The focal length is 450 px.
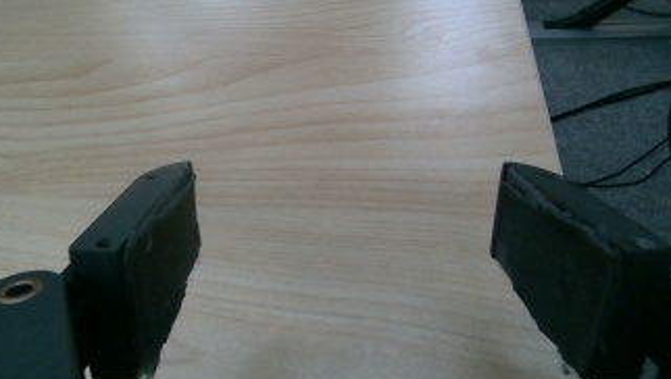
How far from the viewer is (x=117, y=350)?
69mm

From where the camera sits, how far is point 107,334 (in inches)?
2.68

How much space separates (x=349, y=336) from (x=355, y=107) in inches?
3.60

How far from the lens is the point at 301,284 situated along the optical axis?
0.13 metres

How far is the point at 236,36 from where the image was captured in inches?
8.70

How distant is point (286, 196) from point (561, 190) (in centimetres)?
9.1

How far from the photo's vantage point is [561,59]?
1.55 m

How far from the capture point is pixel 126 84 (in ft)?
0.68

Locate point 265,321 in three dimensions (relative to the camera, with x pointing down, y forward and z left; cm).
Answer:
(3.7, 12.8, 2.0)

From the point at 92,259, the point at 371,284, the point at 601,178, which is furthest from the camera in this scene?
the point at 601,178

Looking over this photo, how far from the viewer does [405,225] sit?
14.3 centimetres

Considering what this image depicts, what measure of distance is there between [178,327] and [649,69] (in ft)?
5.75

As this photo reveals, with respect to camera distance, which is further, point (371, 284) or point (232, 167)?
point (232, 167)

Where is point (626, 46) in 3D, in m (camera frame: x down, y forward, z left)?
(-0.483, 1.552, -0.978)

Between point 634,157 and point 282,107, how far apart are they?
1.35 metres

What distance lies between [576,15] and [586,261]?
1889 millimetres

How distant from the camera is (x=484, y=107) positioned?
0.17 m

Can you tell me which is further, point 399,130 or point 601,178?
point 601,178

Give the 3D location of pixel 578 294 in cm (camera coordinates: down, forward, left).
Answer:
(1.7, 7.5, -3.8)

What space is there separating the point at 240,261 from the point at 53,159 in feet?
0.33

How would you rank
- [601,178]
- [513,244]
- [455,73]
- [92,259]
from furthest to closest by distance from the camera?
1. [601,178]
2. [455,73]
3. [513,244]
4. [92,259]

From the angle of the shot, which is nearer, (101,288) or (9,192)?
(101,288)

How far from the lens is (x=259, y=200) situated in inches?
6.10
